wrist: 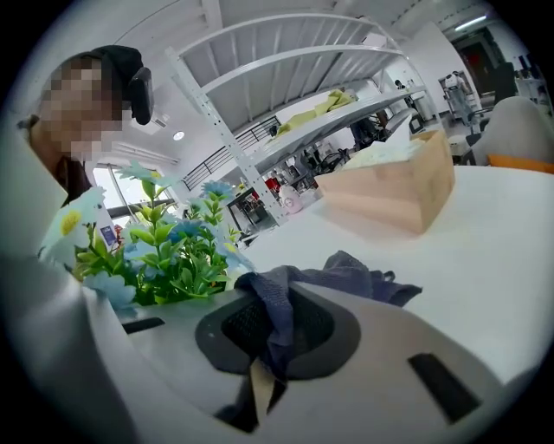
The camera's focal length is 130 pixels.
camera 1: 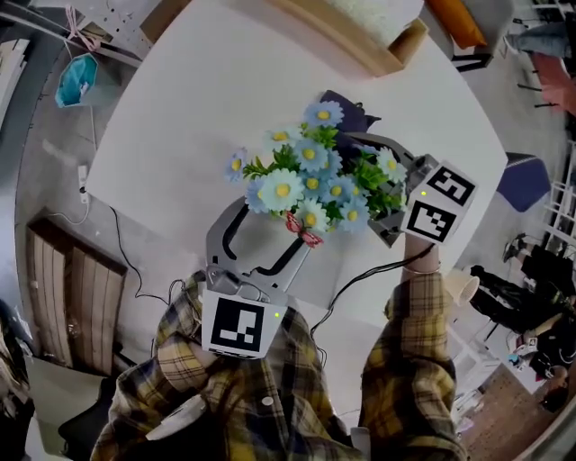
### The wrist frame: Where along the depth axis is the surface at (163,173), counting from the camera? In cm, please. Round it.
476

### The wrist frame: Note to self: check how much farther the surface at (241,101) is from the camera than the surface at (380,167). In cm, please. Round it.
54

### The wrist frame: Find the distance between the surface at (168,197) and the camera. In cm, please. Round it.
480

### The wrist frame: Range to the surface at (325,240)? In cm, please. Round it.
21

